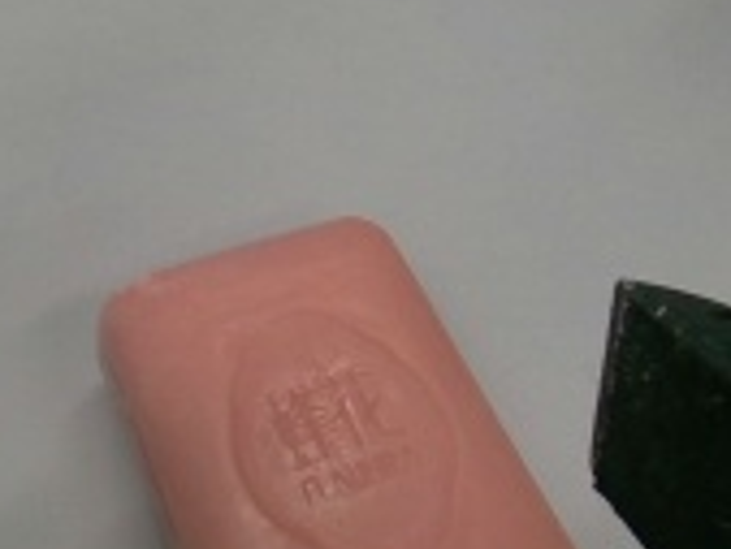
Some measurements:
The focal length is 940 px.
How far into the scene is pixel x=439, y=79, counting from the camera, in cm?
roughly 22.2 centimetres

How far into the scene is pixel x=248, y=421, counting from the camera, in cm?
roughly 13.7 centimetres

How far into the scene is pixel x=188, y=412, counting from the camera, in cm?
roughly 13.7 centimetres

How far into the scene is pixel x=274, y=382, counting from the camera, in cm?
roughly 14.2 centimetres

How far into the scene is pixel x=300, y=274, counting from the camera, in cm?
roughly 15.3 centimetres

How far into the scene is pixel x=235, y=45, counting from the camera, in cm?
roughly 21.7 centimetres

